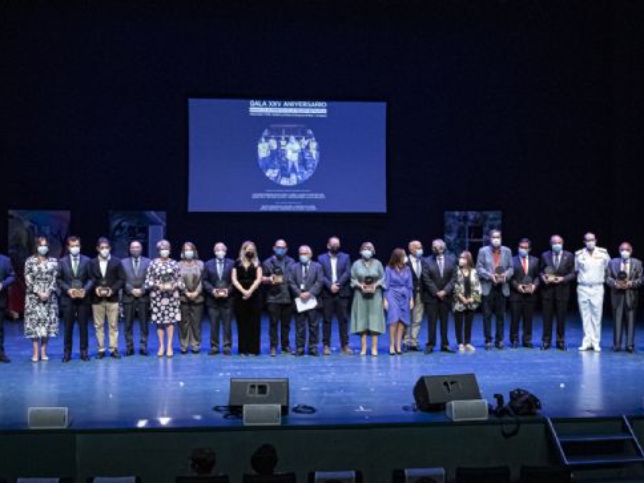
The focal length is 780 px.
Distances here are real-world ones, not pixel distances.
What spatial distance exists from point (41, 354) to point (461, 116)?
8789 millimetres

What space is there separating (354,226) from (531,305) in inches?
179

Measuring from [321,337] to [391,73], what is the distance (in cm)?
535

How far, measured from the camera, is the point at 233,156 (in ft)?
45.9

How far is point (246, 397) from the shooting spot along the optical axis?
6596 mm

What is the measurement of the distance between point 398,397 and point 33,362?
15.8ft

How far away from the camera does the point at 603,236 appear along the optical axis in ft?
50.1

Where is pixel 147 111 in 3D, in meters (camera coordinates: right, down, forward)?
(-3.17, -2.36, 14.06)

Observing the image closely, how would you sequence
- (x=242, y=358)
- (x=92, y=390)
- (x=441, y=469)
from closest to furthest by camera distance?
1. (x=441, y=469)
2. (x=92, y=390)
3. (x=242, y=358)

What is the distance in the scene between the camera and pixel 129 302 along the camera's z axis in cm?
1018

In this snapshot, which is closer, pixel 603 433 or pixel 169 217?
pixel 603 433

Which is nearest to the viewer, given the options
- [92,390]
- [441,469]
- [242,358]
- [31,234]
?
[441,469]

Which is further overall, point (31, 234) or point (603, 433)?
point (31, 234)

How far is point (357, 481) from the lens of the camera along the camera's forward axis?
519 centimetres

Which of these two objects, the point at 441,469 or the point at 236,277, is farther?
the point at 236,277

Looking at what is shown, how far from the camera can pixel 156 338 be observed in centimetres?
1195

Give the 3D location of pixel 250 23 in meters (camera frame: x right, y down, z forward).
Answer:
(-1.29, -3.95, 14.07)

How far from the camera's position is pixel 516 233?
1513 cm

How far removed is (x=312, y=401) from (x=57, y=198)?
8431 mm

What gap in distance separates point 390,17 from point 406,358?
7144 mm

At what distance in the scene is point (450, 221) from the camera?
1480cm

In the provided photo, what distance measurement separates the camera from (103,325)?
1006cm

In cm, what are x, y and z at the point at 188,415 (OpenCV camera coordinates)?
(-116, 152, 676)
